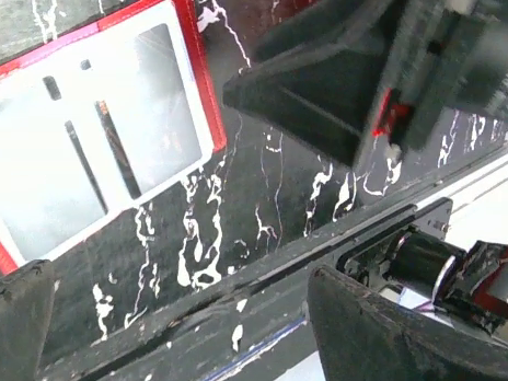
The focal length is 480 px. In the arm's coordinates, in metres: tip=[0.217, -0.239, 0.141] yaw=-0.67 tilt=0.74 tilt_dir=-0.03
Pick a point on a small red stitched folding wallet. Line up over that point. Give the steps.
Small red stitched folding wallet: pixel (54, 141)
Going straight down, the gripper lands at: (36, 162)
Error right in the image ≈ 0.012 m
Error up in the image ≈ 0.008 m
Image right, in the arm's axes = (cos(yaw), sin(yaw)) = (cos(-0.67), sin(-0.67)) = (0.784, -0.621)
Image up, in the arm's axes = (-sin(yaw), cos(yaw)) = (0.621, 0.784)
Move = error right × image right + error up × image up = 0.012 × (0.784, -0.621) + 0.008 × (0.621, 0.784) = (0.014, -0.001) m
New position = tip + move = (0.217, -0.239) + (0.014, -0.001) = (0.231, -0.240) m
Distance to move = √(0.014² + (-0.001)²) = 0.014 m
Lined up already (within 0.02 m)? 0.014 < 0.02, so yes
